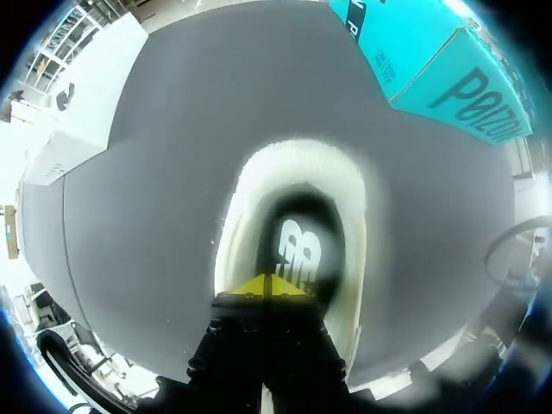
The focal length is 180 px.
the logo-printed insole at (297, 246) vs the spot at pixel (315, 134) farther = spot at pixel (315, 134)
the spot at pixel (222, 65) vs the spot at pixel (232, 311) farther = spot at pixel (222, 65)
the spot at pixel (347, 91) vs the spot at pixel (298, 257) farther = spot at pixel (347, 91)
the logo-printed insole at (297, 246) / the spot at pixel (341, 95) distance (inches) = 6.7
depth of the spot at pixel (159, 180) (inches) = 6.8
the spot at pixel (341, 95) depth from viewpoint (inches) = 6.4
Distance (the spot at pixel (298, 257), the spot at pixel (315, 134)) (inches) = 4.7
